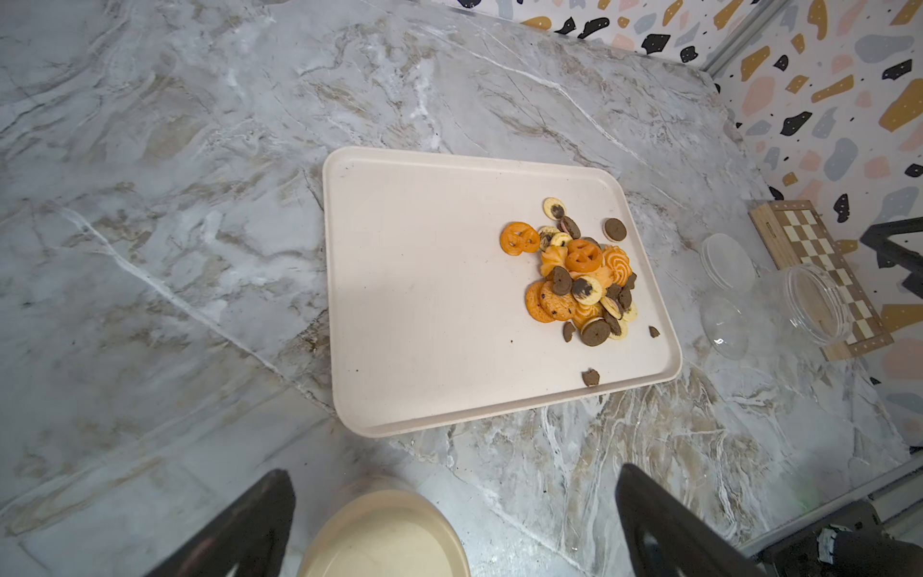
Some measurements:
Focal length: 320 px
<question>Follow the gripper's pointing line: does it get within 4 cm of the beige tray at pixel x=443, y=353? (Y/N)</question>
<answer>N.</answer>
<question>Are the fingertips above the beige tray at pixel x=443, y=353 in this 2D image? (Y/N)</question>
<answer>N.</answer>
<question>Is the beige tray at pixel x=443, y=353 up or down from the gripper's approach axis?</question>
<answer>Down.</answer>
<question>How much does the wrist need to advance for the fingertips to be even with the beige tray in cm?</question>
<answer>About 18.4 cm.</answer>
